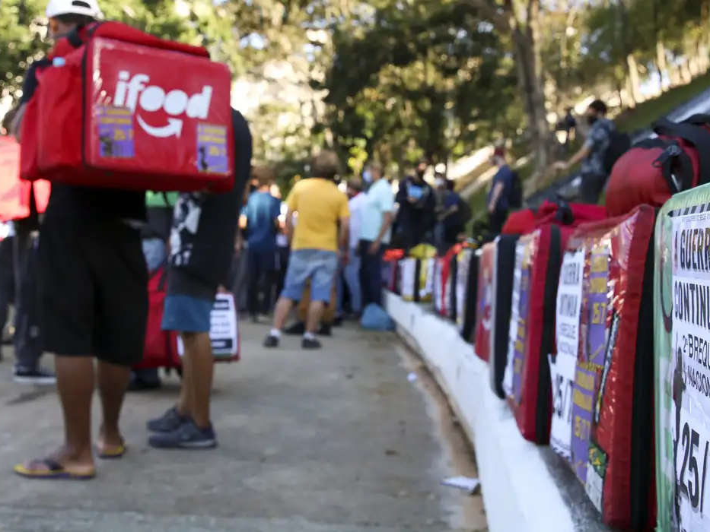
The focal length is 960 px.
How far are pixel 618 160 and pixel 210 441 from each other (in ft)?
8.64

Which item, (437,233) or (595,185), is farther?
(437,233)

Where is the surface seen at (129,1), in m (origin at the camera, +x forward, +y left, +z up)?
(14.97, 3.53, 4.15)

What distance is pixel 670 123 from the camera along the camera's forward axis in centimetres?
274

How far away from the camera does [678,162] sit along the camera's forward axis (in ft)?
8.22

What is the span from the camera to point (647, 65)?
51325mm

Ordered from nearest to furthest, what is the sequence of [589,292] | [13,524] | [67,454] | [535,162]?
[589,292] → [13,524] → [67,454] → [535,162]

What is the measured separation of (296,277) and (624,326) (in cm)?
740

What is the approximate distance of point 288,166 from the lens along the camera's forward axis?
3268 cm

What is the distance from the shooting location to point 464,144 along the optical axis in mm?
40419

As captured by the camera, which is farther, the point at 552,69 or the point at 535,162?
the point at 552,69

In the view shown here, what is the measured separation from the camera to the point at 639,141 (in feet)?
9.71

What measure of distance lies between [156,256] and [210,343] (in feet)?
5.73

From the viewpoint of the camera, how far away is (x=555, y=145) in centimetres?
2616

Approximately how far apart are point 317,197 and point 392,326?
11.1 feet

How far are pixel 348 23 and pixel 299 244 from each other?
2207 cm

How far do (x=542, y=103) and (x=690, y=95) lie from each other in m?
8.86

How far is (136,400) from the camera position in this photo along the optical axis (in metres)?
6.05

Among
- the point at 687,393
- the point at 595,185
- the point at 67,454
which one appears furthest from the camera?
the point at 595,185

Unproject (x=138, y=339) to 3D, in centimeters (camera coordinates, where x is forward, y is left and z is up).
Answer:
(423, 96, -33)

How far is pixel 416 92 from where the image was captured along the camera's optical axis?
33.8 metres

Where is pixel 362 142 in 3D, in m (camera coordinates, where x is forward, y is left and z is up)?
(32.47, -0.26, 4.20)

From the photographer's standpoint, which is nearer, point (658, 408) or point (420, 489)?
point (658, 408)
